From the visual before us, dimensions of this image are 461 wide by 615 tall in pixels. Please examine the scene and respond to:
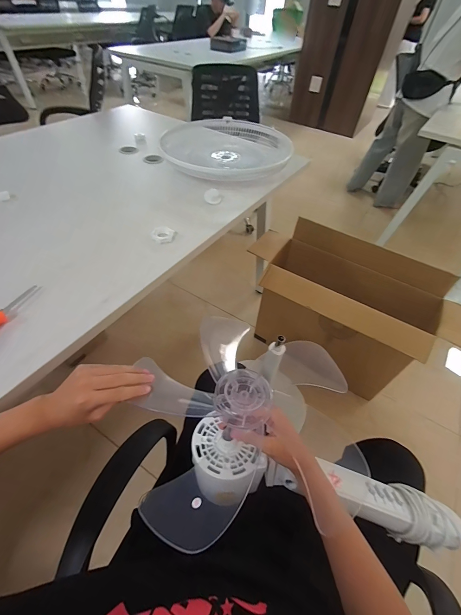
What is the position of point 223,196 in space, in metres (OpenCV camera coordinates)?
(-0.020, -0.335, 0.841)

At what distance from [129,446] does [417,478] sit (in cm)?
65.6

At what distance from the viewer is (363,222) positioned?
2.435 m

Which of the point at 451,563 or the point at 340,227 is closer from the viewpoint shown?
the point at 451,563

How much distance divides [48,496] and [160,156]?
1.241 meters

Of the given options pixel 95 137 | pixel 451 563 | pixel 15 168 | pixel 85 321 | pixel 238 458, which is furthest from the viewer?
pixel 95 137

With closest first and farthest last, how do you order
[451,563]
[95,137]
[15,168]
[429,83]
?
1. [451,563]
2. [15,168]
3. [95,137]
4. [429,83]

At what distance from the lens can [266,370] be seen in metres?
0.941

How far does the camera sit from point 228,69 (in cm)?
185.3

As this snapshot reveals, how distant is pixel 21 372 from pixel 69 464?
2.423 feet

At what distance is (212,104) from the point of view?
1.920 meters

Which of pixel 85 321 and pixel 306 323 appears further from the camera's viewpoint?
pixel 306 323

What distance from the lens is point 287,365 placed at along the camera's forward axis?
1.196 meters

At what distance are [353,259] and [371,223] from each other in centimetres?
152.4

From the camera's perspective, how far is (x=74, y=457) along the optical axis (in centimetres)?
100.0

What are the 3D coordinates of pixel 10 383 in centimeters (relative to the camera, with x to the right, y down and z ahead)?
(-35.0, 12.1, 44.3)

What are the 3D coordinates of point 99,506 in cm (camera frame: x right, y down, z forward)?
(-22.5, 34.3, 48.0)

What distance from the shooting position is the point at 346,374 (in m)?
1.218

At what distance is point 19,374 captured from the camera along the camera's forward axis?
452mm

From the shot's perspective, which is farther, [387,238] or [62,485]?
[387,238]

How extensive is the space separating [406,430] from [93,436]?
4.395 feet

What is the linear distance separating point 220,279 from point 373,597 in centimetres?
149.3

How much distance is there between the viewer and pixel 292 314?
1216 mm
